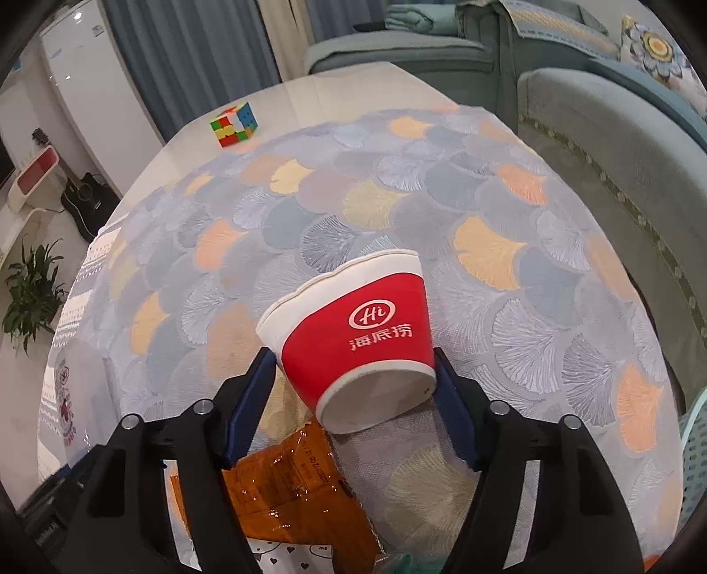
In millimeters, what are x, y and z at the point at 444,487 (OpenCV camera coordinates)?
(40, 89, 93)

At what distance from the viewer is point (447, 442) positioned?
0.105 meters

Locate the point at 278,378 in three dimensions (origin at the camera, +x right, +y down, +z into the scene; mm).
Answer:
(-41, 50, 138)

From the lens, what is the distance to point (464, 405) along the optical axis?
0.254 ft

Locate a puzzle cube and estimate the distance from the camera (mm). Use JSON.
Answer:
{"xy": [234, 124], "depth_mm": 347}

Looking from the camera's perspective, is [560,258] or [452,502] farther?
[560,258]

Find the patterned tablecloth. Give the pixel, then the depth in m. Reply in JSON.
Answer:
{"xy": [508, 247], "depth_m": 0.155}

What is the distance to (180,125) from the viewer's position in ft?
4.768

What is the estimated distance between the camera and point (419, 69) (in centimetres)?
71.5

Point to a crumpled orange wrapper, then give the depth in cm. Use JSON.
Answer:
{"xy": [292, 486], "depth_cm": 9.5}

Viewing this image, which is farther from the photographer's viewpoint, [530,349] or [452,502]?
[530,349]

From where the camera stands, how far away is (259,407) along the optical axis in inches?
3.60

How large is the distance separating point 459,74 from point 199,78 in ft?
5.478

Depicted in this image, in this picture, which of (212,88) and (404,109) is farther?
(212,88)

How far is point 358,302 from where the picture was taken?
0.116 metres

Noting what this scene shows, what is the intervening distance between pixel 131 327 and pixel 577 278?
1.133 feet

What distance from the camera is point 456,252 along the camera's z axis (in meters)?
0.161

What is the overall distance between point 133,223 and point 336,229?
331 mm

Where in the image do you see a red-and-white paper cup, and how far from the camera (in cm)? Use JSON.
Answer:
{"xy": [358, 340], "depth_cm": 10.0}

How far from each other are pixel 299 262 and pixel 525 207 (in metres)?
0.172

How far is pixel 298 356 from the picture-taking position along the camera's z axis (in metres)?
0.109
